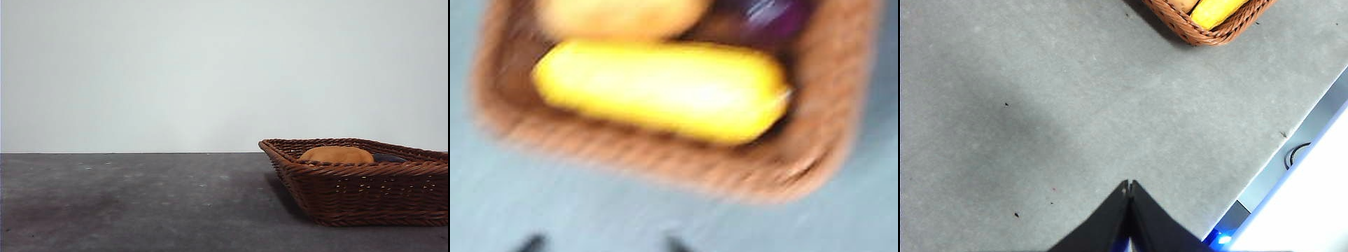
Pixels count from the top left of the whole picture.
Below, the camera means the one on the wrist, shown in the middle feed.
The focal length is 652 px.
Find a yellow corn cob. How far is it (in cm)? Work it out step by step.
Location: (662, 89)
Edges: (655, 130), (666, 43)
Size in the image = √((666 - 655)² + (130 - 43)²) = 88 px
Actual size ≈ 4.6 cm
Distance from the camera = focal length · actual size / size in the image = 652 · 4.6 / 88 = 34.1 cm
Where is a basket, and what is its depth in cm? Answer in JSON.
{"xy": [717, 167], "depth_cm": 29.6}
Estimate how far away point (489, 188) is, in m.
0.405
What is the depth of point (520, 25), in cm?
36.4
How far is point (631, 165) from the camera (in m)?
0.310
